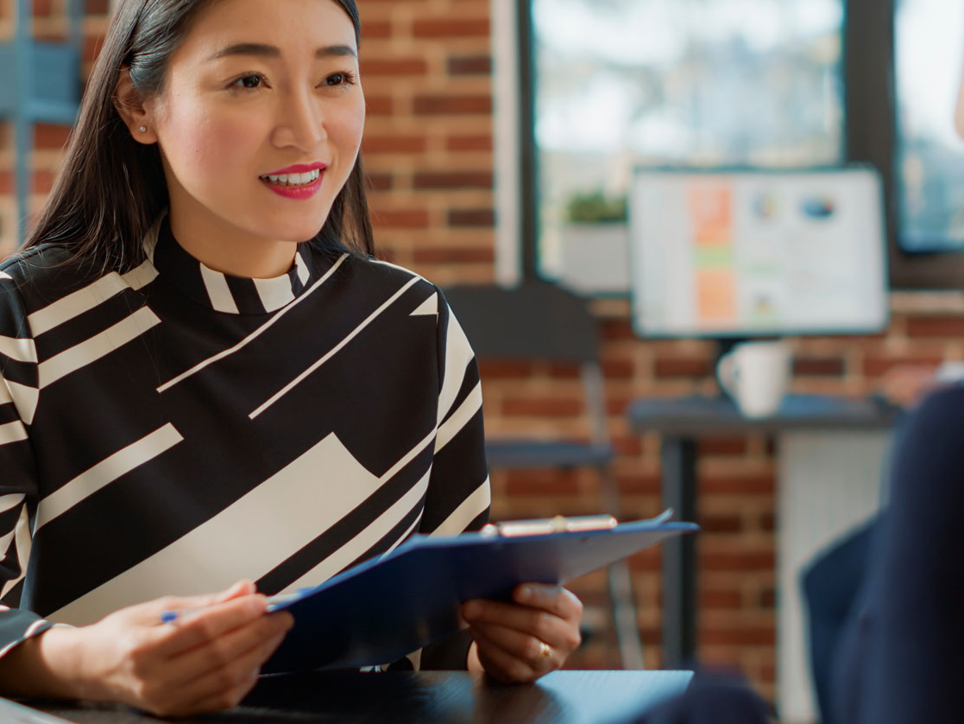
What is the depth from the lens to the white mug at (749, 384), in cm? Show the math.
Edge pixels: (754, 341), (754, 419)
Physical span parallel to the image plane: about 16.2 cm
Span in pixels = 419 - 341 = 78 px
Focal length: about 1190 px
Distance = focal length * physical span / span in pixels = 1190 * 16.2 / 78 = 247.2 cm
